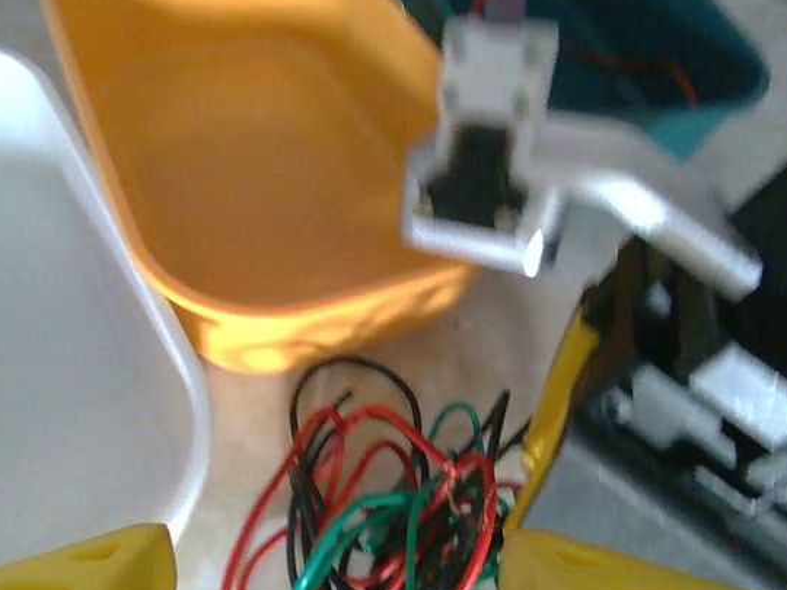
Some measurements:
Q1. With the camera turning leftward, would whatever is at the centre of the current view leave the shot later or earlier than the orange bin at [252, 120]?
[a] later
[b] earlier
A1. [b]

Q2. Dragging the white plastic tray at [42, 404] to the left in the image: toward the centre or away from the centre?
[a] toward the centre
[b] away from the centre
A2. [b]

